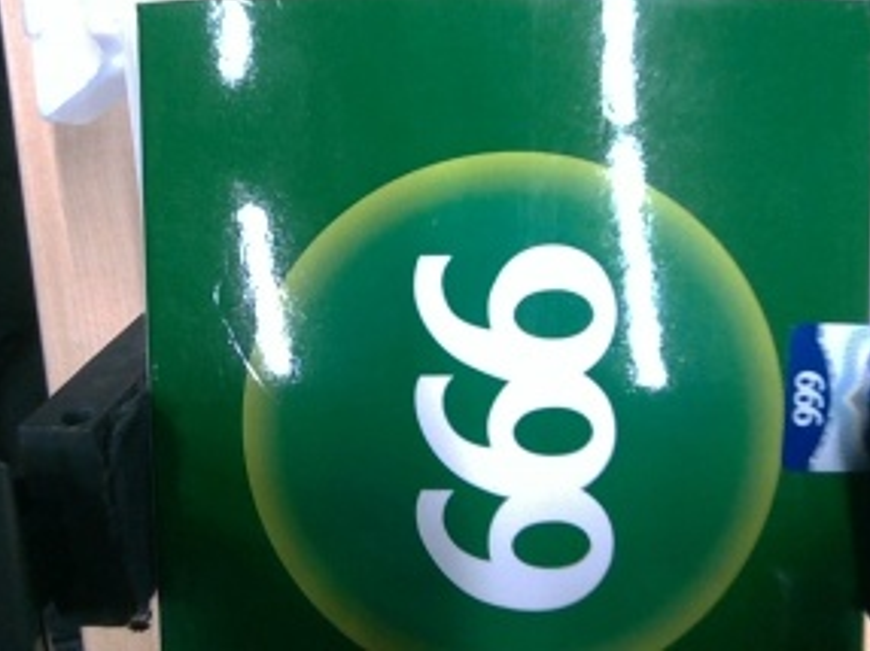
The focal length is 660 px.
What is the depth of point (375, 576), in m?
0.07
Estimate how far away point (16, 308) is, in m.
0.26
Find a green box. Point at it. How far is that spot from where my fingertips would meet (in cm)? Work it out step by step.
Where the fingertips would meet: at (477, 324), depth ≈ 11.2 cm
Green box: at (509, 196), depth ≈ 6.8 cm
Forward = object depth - fingertip depth = 6.8 - 11.2 = -4.4 cm
Right of the fingertips ≈ 0.0 cm
Down from the fingertips ≈ -1.6 cm
Distance = √(forward² + right² + down²) = √((-4.4)² + 0.0² + (-1.6)²) = 4.7 cm
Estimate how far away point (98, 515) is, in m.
0.07
